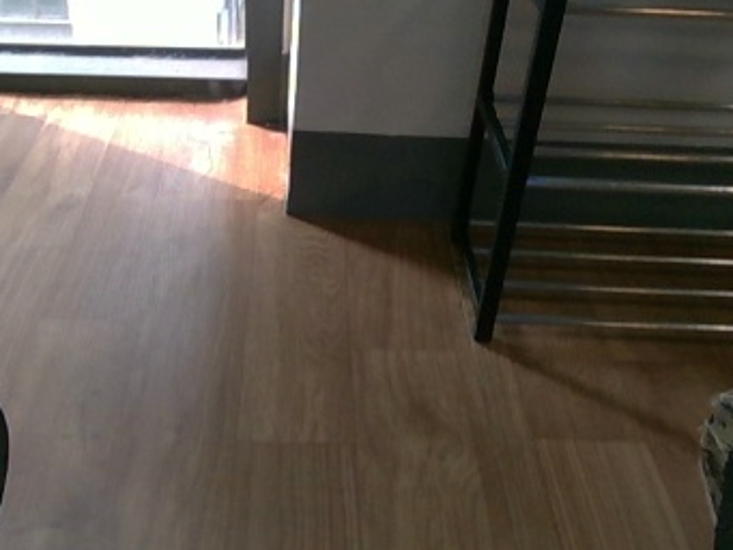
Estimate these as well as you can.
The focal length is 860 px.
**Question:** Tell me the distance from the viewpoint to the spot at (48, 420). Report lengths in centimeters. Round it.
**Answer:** It's 75 centimeters away.

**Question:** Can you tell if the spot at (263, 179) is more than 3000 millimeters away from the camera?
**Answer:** No.

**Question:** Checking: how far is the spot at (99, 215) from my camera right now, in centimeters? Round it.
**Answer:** Approximately 102 centimeters.

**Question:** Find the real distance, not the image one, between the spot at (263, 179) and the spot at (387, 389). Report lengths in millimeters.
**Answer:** Just about 422 millimeters.

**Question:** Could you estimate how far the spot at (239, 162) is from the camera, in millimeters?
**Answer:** The depth is 1167 millimeters.

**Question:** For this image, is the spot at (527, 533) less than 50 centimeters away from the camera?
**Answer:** No.

